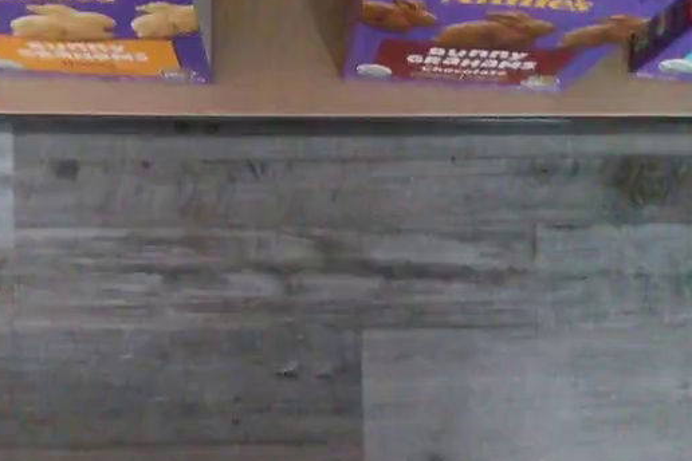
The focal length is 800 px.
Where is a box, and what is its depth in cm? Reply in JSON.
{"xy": [526, 26], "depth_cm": 39.9}
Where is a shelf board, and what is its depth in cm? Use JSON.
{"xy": [279, 10], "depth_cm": 51.3}
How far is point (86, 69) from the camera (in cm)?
48.3
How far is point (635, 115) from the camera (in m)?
0.52
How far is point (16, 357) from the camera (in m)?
0.58
